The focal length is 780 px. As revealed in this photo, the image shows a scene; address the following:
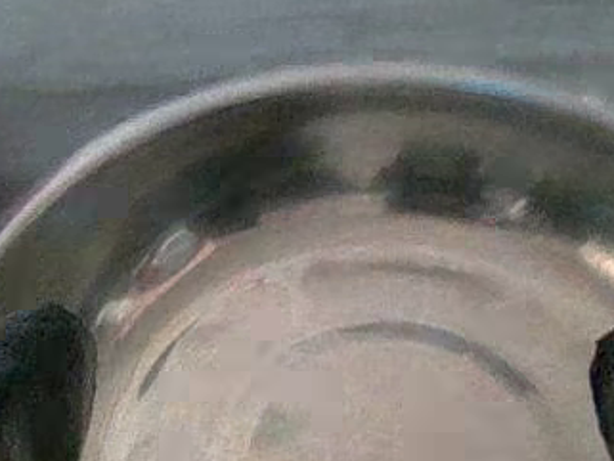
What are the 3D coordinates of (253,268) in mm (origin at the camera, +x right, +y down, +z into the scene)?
(-11, 8, 152)

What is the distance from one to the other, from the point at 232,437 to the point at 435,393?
1.43 inches

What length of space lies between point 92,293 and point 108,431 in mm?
25

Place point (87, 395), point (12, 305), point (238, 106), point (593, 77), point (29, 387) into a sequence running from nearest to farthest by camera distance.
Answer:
1. point (29, 387)
2. point (87, 395)
3. point (12, 305)
4. point (238, 106)
5. point (593, 77)

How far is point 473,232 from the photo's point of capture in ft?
0.529

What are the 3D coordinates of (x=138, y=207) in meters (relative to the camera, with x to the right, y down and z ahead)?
(-0.031, -0.004, 0.142)

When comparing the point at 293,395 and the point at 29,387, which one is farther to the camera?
the point at 293,395

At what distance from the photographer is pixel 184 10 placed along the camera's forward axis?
0.710 feet

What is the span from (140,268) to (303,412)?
1.60 inches

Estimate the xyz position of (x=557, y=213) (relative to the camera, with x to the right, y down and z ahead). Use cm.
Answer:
(5.0, -0.3, 15.7)

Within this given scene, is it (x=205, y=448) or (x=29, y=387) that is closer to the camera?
(x=29, y=387)

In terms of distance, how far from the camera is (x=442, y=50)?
0.204m

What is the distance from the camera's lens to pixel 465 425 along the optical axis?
0.131 metres

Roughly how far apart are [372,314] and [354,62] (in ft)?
0.260

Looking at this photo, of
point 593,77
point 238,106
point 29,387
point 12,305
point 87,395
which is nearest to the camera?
point 29,387

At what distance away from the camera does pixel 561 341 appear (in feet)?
0.466

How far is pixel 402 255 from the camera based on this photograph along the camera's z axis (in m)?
0.156

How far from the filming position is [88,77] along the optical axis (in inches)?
7.71

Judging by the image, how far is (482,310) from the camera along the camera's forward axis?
147 mm

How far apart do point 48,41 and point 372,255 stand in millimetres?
110

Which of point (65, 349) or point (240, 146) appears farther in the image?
point (240, 146)

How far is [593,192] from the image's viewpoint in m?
0.154

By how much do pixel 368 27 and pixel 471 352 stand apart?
104mm
